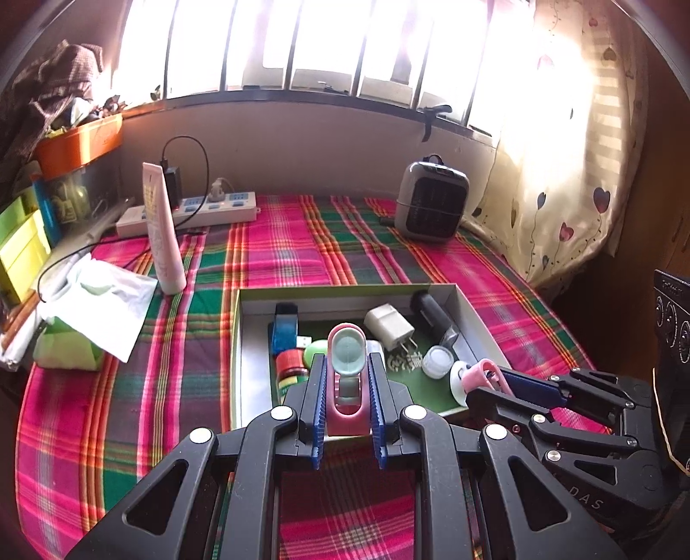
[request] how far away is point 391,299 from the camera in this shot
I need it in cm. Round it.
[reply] 29 centimetres.
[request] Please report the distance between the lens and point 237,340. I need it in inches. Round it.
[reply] 8 inches.
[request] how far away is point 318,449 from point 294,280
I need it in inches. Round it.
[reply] 10 inches.
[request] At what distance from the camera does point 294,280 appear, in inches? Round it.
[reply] 12 inches.
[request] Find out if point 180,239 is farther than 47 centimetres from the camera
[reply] No.
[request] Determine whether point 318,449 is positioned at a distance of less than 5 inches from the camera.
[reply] Yes.
